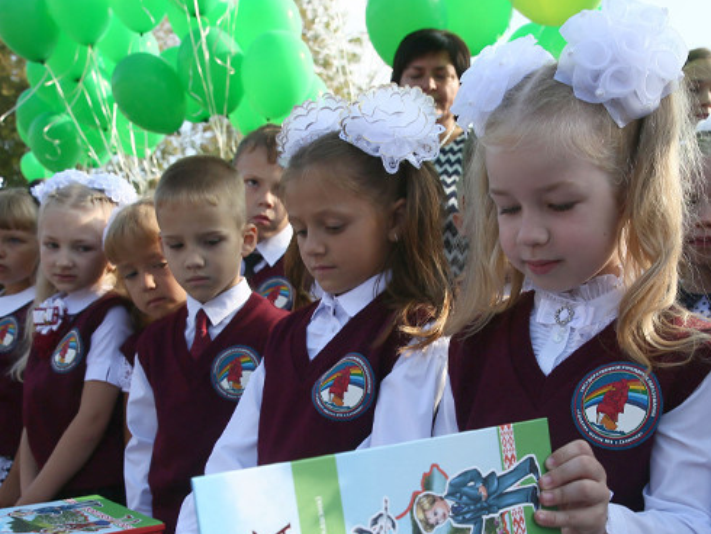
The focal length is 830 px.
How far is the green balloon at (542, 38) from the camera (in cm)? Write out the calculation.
Edges: (518, 28), (564, 46)
Real size: about 24.5 cm
Size in pixels = sqrt((564 - 518)^2 + (46 - 28)^2) = 49 px
Distance = focal length * real size / size in pixels = 830 * 24.5 / 49 = 415.0 cm
